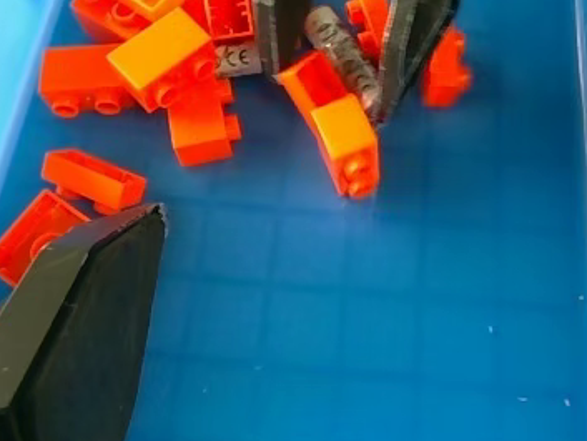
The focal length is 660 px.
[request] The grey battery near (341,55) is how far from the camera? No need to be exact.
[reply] Around 21 centimeters.
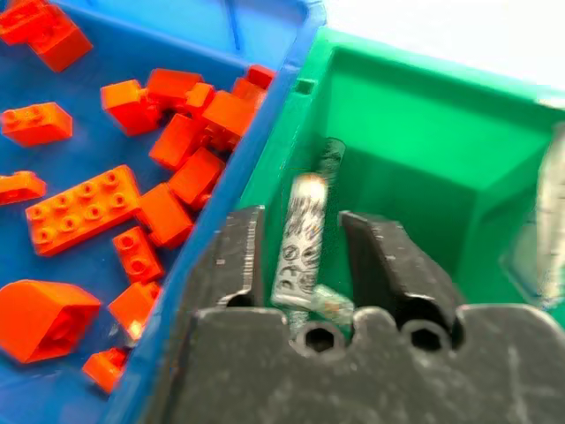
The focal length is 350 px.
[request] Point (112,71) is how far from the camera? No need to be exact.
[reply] Around 26 centimeters.
